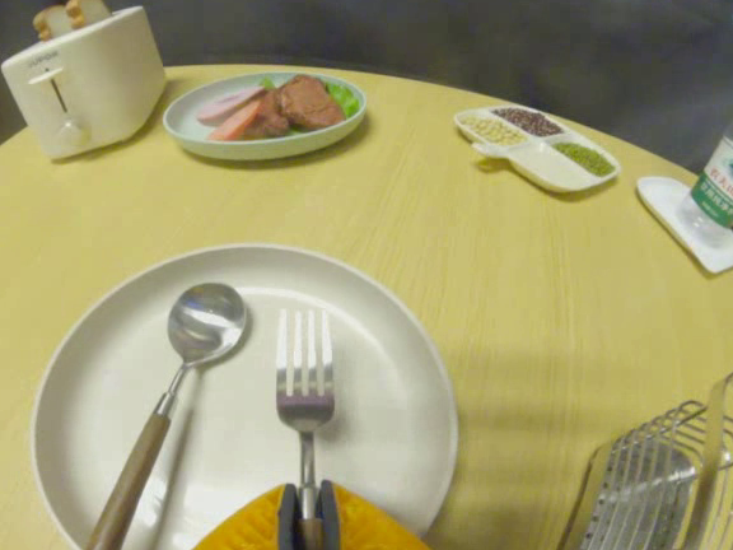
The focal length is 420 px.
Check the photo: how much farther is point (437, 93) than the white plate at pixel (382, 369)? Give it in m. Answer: 0.320 metres
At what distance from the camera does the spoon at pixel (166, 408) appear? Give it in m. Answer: 0.169 metres
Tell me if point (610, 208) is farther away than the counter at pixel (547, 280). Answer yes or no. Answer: yes
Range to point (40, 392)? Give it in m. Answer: 0.157 metres
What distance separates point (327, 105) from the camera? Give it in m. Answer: 0.406 metres
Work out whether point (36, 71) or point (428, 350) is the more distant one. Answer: point (36, 71)
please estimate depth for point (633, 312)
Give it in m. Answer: 0.277 metres
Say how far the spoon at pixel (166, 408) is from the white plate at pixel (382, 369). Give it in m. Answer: 0.113 metres
